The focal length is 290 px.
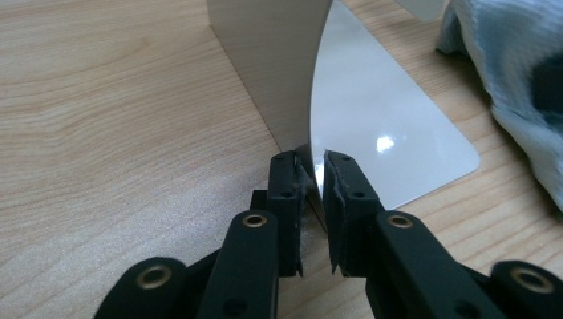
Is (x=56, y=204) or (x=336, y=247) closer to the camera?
(x=336, y=247)

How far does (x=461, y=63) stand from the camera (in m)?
0.168

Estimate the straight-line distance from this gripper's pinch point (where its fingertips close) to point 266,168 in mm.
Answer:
18

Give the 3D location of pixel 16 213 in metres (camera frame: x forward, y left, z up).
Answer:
(0.100, 0.093, -0.019)

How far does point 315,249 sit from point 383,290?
0.138 ft

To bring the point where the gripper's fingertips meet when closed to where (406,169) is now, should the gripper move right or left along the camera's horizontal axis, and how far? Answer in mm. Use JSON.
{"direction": "right", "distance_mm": 45}

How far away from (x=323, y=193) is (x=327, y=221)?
11 mm

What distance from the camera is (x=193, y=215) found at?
10.6 cm

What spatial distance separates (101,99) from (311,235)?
110 mm

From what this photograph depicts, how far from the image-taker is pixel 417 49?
170 millimetres

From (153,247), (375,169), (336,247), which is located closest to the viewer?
(336,247)

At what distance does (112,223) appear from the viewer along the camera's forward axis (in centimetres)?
10.2

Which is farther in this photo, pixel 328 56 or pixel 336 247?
pixel 328 56

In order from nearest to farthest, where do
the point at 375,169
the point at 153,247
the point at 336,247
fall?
the point at 336,247, the point at 153,247, the point at 375,169

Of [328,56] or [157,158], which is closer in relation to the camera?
[157,158]

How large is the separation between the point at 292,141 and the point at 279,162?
0.010 m

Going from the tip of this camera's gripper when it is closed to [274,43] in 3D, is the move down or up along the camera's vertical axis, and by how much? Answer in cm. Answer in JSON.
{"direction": "up", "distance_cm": 4.3}

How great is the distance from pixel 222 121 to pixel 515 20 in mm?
141

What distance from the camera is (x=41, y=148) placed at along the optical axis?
0.374ft

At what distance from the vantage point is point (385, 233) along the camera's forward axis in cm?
6.1

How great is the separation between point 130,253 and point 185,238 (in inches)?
0.71

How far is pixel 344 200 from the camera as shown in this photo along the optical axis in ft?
0.240

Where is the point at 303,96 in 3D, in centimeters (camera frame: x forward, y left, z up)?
(8.1, -0.6, 1.8)

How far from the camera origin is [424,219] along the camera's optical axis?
0.113 m

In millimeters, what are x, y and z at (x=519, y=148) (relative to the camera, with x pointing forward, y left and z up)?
(138, -115, 6)

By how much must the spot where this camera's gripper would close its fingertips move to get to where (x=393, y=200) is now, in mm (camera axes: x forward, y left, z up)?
(3, -36, -9)

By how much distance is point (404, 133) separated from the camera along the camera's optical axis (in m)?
0.135
